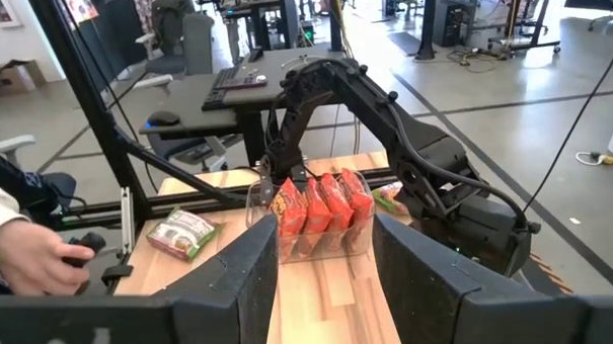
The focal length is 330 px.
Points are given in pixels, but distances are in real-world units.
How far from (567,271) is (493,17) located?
3.709 metres

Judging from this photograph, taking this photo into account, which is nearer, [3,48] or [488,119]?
[488,119]

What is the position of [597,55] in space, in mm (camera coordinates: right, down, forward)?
(3304, -1332, 3777)

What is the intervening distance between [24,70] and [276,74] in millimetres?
5038

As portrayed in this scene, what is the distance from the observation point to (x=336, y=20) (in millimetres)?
1265

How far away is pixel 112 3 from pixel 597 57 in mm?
5447

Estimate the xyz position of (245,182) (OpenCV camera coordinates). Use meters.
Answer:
(-0.173, 0.030, 0.933)

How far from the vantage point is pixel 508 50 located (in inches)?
156.26

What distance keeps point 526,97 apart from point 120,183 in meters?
3.466

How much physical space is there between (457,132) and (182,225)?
2.475m

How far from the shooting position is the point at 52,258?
1.514 ft

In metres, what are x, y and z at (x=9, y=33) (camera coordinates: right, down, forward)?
(-3.984, -1.857, 4.268)

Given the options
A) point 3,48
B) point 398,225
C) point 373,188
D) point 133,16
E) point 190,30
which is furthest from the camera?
point 3,48

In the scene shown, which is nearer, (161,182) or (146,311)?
(146,311)

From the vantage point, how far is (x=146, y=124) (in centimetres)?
116.5

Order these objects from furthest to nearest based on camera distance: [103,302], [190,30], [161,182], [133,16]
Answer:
1. [133,16]
2. [190,30]
3. [161,182]
4. [103,302]

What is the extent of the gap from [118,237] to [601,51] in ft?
16.975

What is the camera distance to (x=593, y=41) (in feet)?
13.518

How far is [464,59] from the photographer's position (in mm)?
4074

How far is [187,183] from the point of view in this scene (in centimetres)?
78.2

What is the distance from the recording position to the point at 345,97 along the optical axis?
0.478 meters

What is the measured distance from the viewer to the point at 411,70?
3.929 metres

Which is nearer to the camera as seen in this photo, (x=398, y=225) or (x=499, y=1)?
(x=398, y=225)
